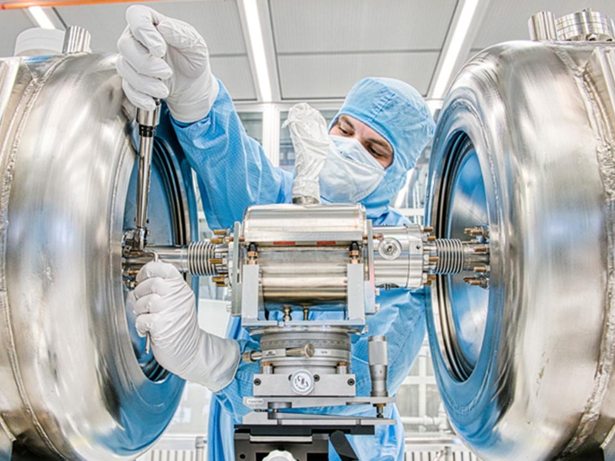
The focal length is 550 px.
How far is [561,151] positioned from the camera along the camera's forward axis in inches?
28.2

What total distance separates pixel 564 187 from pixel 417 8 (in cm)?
159

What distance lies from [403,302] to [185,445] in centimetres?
166

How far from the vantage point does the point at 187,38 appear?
884mm

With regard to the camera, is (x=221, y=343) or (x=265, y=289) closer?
(x=265, y=289)

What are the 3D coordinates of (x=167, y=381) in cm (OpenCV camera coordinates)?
(-26, 28, 102)

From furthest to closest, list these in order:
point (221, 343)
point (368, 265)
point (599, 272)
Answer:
point (221, 343) > point (368, 265) > point (599, 272)

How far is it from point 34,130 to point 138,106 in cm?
16

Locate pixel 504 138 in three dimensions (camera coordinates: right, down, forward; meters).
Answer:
(0.27, -0.13, 0.76)

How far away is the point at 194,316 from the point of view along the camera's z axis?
2.88 feet

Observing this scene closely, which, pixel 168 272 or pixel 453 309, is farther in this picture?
pixel 453 309

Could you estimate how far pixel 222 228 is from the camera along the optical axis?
4.17 ft

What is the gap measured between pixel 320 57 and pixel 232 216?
1353 mm

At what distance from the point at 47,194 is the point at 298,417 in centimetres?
45

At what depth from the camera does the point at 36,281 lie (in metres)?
0.70

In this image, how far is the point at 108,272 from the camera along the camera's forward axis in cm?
77

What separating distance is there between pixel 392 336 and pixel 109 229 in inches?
30.6

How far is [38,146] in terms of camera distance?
2.46 feet

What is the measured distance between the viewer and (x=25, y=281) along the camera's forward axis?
0.70 m

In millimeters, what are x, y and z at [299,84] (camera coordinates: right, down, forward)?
(-36, -677, 2551)

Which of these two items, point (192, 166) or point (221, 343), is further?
point (192, 166)

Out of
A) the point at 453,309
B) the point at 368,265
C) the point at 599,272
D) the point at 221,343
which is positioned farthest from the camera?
the point at 453,309

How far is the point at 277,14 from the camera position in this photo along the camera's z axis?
83.0 inches
